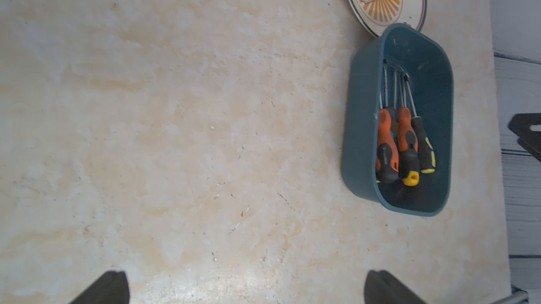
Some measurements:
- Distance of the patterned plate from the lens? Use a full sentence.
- The z-distance from the camera to the patterned plate is 43.1 cm.
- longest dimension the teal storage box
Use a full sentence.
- The object referred to as the teal storage box is roughly 24.9 cm long.
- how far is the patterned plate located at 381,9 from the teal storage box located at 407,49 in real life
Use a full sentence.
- The teal storage box located at 407,49 and the patterned plate located at 381,9 are 7.8 cm apart.
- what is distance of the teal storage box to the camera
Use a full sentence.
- The teal storage box is at a depth of 40.8 cm.
